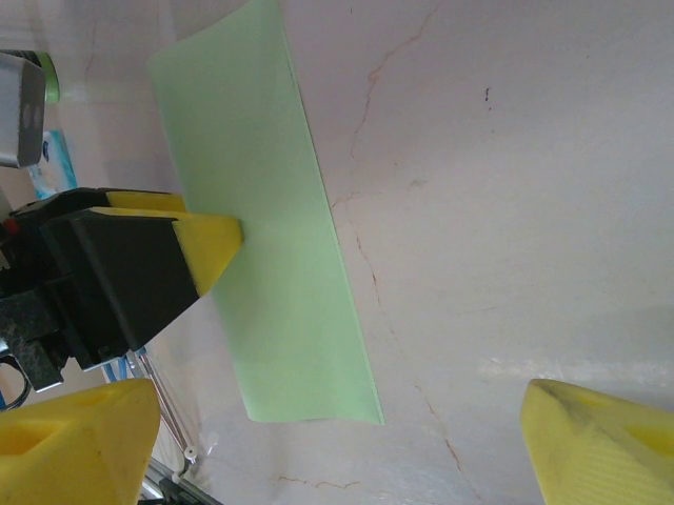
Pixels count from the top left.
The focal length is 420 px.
gripper tip distance to the paper at 225,84: 171 mm
